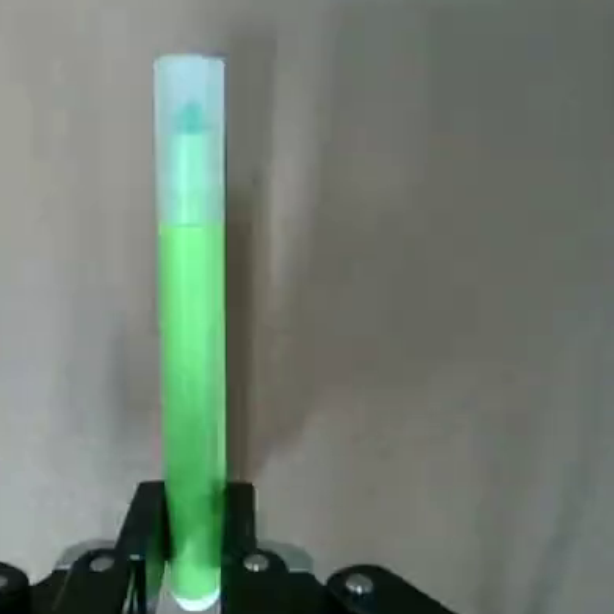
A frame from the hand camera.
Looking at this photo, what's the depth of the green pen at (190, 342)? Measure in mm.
Around 134 mm.
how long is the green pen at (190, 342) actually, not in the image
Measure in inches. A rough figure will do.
Around 5 in.
